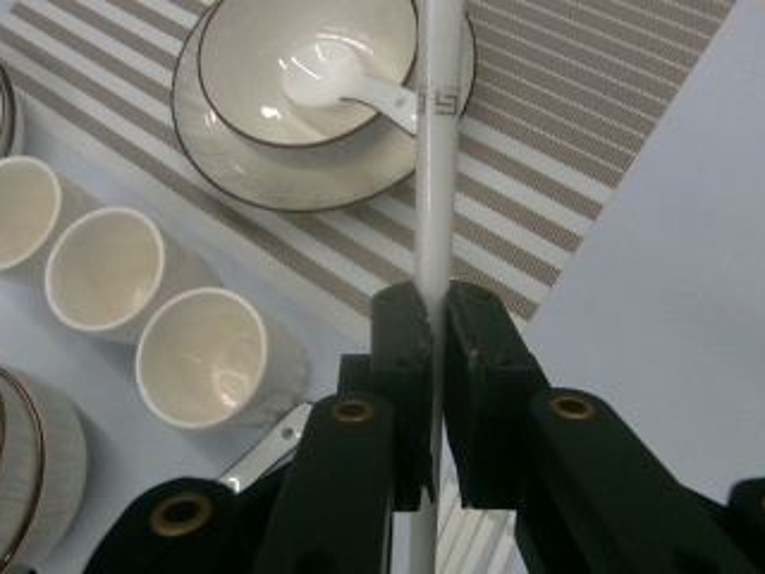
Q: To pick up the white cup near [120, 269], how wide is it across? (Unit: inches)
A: Looks like 2.5 in.
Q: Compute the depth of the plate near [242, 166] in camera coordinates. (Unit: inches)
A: Roughly 12.4 in from the viewpoint.
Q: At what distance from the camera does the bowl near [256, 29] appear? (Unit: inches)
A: The camera is 11.3 in from the bowl near [256, 29].
